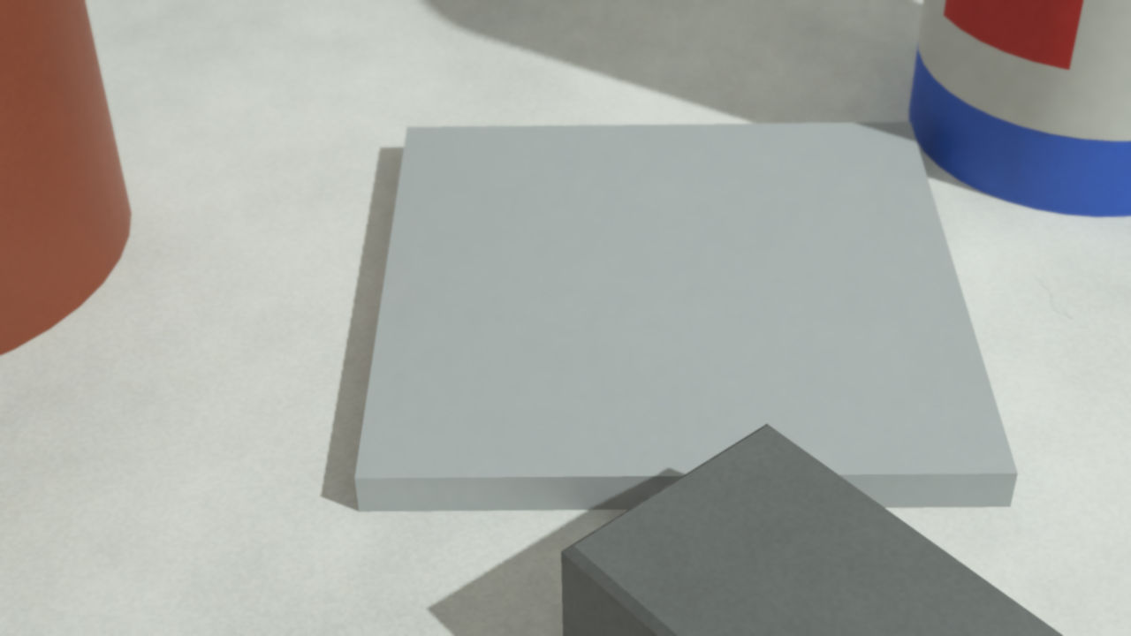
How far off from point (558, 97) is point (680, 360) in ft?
0.282

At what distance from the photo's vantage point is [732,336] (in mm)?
238

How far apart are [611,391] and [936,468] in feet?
0.149

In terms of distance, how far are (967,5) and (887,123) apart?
0.090 feet

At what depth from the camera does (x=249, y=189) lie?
11.07 inches

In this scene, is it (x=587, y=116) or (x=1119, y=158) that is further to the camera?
(x=587, y=116)

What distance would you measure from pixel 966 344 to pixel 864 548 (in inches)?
2.38

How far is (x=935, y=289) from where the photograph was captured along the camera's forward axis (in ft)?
0.809

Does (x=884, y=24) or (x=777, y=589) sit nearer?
(x=777, y=589)

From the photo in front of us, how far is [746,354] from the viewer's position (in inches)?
9.26

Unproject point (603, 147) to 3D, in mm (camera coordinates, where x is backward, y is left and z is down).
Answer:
(-279, -6, -29)

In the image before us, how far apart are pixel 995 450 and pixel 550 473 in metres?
0.060

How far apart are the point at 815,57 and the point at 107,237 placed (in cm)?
13.7

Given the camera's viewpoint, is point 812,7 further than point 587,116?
Yes

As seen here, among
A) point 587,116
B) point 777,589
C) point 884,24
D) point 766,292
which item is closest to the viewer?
point 777,589

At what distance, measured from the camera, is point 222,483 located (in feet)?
0.738

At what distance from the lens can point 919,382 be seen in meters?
0.230

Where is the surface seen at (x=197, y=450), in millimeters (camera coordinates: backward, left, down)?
(-230, 52, 19)

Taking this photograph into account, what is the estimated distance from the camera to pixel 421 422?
0.225m

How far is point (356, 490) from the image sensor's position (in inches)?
8.57

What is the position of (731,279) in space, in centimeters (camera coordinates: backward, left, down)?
(-24.9, -2.5, -0.6)

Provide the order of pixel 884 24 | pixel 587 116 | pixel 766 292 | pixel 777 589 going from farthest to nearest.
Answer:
pixel 884 24
pixel 587 116
pixel 766 292
pixel 777 589

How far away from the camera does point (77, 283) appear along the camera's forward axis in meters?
0.254
